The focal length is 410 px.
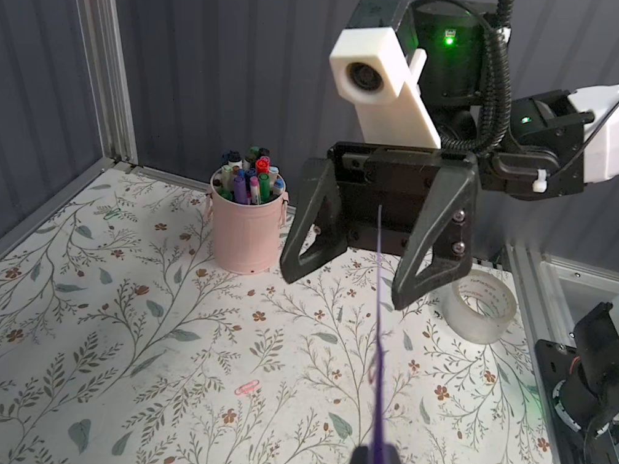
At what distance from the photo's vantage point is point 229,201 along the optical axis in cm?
53.5

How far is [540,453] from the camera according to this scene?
17.77 inches

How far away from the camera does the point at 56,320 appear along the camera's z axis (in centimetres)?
52.5

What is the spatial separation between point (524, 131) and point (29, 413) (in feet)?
1.675

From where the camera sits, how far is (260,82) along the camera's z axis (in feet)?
2.219

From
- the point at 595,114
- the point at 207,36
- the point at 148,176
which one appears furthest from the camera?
the point at 148,176

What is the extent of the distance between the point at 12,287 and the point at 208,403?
278 millimetres

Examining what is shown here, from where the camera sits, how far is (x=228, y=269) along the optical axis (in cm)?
60.9

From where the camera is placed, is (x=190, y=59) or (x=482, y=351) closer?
(x=482, y=351)

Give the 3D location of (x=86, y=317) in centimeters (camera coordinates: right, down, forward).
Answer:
(-25.4, 9.4, 53.1)

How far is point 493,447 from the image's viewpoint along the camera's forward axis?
17.87 inches

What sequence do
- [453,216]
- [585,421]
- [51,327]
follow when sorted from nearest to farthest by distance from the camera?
[453,216] < [585,421] < [51,327]

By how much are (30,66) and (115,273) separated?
280mm

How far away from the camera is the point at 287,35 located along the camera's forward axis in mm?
626

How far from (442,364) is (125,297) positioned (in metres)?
0.412

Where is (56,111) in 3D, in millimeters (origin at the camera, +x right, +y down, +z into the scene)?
(-360, -165, 667)

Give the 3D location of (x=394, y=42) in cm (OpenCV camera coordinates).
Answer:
(4.4, -9.0, 20.4)

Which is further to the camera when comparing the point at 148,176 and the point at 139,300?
the point at 148,176

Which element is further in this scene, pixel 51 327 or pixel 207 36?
pixel 207 36

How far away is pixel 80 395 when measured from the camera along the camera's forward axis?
463 millimetres

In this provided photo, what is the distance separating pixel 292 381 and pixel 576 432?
1.144 feet

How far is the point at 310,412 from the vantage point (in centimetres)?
46.7

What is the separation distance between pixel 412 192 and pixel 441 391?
339 millimetres
